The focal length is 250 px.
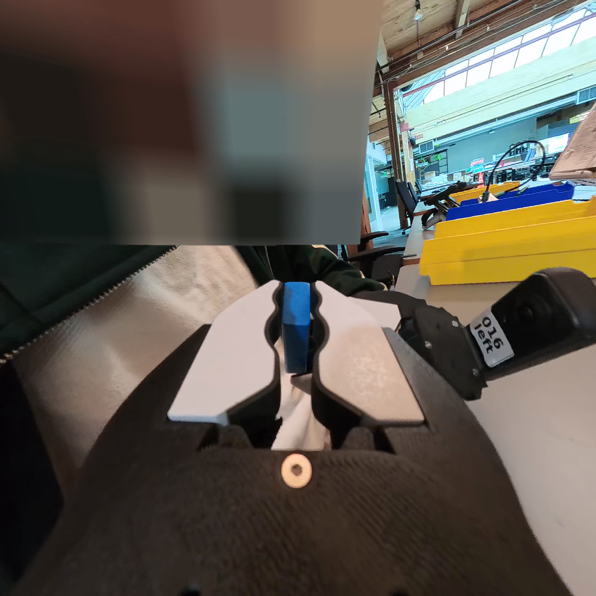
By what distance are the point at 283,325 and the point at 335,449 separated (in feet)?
0.549

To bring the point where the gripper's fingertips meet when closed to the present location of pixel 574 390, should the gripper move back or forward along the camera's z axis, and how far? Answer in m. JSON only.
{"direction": "forward", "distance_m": 0.086}

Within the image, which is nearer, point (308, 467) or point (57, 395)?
point (308, 467)

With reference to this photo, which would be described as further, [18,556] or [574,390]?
[574,390]

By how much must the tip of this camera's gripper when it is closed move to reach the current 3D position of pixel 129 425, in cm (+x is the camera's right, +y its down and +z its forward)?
(-4.1, 3.8, -8.4)

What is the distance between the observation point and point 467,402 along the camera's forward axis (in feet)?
0.798

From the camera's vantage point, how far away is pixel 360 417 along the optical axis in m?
0.065

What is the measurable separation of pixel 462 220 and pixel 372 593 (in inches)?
28.45

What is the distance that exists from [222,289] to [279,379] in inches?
7.57

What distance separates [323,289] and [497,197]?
1046mm

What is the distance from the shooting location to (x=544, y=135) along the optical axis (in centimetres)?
490.4

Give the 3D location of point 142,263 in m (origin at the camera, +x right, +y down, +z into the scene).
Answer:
(-0.089, -0.020, 0.142)

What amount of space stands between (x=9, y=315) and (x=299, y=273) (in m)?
0.331

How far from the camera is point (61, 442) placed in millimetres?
133

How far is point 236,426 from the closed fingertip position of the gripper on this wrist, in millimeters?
94

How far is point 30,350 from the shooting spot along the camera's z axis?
12.6 cm

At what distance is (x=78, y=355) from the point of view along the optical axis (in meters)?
0.140

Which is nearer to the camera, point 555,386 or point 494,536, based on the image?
point 494,536

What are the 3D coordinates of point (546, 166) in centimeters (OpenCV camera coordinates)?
(385.6, -204.5, 388.1)

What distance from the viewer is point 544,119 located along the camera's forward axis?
4.799 m

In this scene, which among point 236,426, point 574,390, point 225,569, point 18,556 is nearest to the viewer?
point 225,569

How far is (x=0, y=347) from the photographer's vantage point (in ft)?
0.320

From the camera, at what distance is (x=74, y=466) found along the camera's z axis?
136 millimetres

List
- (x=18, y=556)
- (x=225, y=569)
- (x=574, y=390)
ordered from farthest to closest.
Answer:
(x=574, y=390) > (x=18, y=556) > (x=225, y=569)

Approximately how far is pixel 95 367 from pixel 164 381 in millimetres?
108

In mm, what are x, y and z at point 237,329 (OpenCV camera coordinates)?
(-23, 12, 93)

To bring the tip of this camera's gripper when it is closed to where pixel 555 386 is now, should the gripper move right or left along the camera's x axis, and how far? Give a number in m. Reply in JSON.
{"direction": "right", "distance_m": 0.248}
